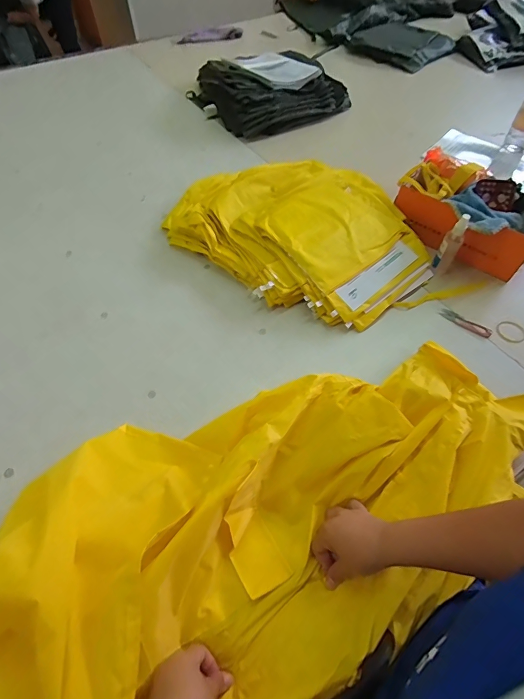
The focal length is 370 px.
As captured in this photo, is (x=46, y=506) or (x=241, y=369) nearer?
(x=46, y=506)

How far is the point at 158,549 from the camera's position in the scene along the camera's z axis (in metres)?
0.436

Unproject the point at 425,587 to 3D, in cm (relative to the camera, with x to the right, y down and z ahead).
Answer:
(21.1, 30.7, 47.6)

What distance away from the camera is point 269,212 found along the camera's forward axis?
0.855 m

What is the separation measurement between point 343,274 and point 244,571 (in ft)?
1.840

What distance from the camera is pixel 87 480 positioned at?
20.09 inches

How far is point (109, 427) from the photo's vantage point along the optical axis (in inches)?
26.20

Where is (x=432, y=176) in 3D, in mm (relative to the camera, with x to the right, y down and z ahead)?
(417, -422, 900)

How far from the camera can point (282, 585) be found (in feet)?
1.583

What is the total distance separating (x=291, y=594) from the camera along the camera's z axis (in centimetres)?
48.2

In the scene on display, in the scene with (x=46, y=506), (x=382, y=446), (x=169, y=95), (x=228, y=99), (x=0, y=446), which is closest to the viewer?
(x=46, y=506)

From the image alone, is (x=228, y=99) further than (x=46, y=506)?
Yes

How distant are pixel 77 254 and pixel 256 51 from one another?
1.395 meters

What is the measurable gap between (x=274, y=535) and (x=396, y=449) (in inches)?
8.45

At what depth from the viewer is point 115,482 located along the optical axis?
0.521 meters

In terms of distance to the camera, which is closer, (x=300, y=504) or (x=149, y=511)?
(x=149, y=511)

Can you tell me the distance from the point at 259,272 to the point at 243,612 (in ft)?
1.907

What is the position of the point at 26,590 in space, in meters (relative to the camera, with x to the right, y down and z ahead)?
(-0.238, 0.244, 0.372)

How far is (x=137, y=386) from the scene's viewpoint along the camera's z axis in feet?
2.261

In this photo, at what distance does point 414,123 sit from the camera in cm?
136.2

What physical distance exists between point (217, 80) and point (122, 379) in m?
1.116

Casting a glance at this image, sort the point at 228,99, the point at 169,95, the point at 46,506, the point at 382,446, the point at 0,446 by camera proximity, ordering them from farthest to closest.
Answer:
the point at 169,95 → the point at 228,99 → the point at 0,446 → the point at 382,446 → the point at 46,506

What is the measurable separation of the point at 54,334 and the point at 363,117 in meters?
1.319
